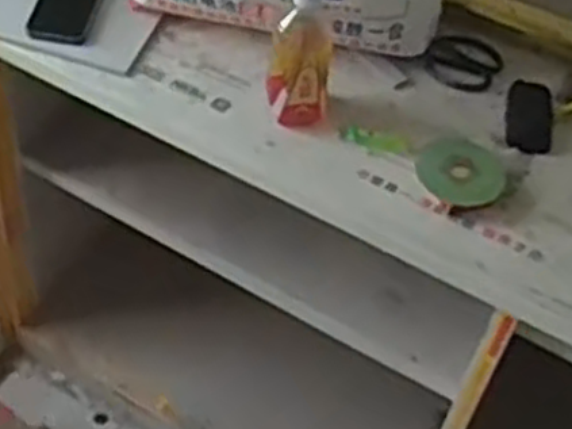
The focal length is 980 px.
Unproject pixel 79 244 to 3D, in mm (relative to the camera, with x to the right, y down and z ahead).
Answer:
(-351, 51, 1659)

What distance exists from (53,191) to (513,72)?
0.75m

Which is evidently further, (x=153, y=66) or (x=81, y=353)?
(x=81, y=353)

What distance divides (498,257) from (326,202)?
197 mm

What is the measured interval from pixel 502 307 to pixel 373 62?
1.109 ft

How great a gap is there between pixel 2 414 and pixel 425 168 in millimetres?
1068

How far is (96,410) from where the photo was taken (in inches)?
73.21

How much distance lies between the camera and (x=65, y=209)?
5.266 ft

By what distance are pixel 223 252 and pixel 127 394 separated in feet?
1.50

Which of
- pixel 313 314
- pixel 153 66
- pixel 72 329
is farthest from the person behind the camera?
pixel 72 329

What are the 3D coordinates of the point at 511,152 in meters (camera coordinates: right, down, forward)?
(0.264, -0.074, 1.184)

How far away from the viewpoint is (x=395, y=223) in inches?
44.18

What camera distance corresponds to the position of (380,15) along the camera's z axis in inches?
46.10

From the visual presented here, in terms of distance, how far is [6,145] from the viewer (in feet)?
4.85

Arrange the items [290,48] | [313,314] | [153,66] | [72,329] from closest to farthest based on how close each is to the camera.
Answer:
[290,48] < [153,66] < [313,314] < [72,329]

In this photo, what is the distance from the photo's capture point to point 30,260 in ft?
5.58

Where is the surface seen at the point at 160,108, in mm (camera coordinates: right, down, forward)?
(-151, -127, 1172)

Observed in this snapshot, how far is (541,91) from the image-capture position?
4.033 ft

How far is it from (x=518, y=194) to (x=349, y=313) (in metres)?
0.41

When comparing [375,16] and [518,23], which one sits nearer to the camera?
[375,16]

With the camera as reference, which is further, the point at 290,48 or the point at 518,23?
the point at 518,23

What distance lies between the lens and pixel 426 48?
123.7 centimetres

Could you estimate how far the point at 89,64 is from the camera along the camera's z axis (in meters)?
1.19
